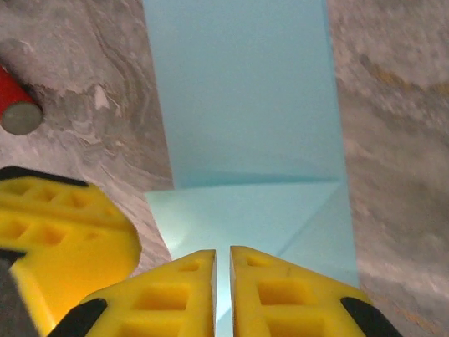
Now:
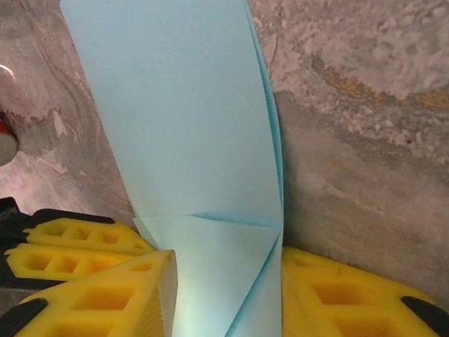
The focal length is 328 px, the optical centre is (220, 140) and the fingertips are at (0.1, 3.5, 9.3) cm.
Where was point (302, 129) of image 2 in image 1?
[346, 107]
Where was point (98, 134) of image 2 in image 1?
[146, 108]
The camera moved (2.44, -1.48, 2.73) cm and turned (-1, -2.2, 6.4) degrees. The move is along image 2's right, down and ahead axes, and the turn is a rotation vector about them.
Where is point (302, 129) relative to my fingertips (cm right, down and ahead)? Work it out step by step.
In image 1: (346, 107)
Lens distortion: small
Without the rotation = (346, 107) rotated by (1, 2.2, -6.4) degrees = (356, 86)
Shift in x = 356 − 302 = 54 px
Pixels from centre = 356 − 220 = 136 px
Depth = (focal length × move right − pixels from centre × move ahead) ÷ shift = (328 × 2.44 − 136 × 2.73) ÷ 54 = (800.32 − 371.28) ÷ 54 = 429.04 ÷ 54 = 7.9 cm
Right of the camera = (x − centre x) × depth ÷ focal length = (302 − 220) × 7.9 ÷ 328 = 2.0 cm
Down from the camera = (y − centre y) × depth ÷ focal length = (129 − 140) × 7.9 ÷ 328 = -0.3 cm
Offset = (right, down, depth) − fingertips = (2.0, -0.3, 7.9) − (0.1, 3.5, 9.3) = (1.9, -3.8, -1.4) cm
Between the fingers? no
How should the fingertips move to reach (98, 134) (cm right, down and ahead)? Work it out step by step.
In image 1: (146, 108)
Lens distortion: small
Without the rotation = (146, 108) rotated by (1, 2.2, -6.4) degrees = (156, 110)
Shift in x = 156 − 98 = 58 px
Pixels from centre = 156 − 220 = -64 px
Depth = (focal length × move right − pixels from centre × move ahead) ÷ shift = (328 × 2.44 − (-64) × 2.73) ÷ 58 = (800.32 − (-174.72)) ÷ 58 = 975.04 ÷ 58 = 16.8 cm
Right of the camera = (x − centre x) × depth ÷ focal length = (98 − 220) × 16.8 ÷ 328 = -6.2 cm
Down from the camera = (y − centre y) × depth ÷ focal length = (134 − 140) × 16.8 ÷ 328 = -0.3 cm
Offset = (right, down, depth) − fingertips = (-6.2, -0.3, 16.8) − (0.1, 3.5, 9.3) = (-6.3, -3.8, 7.5) cm
Between the fingers? no
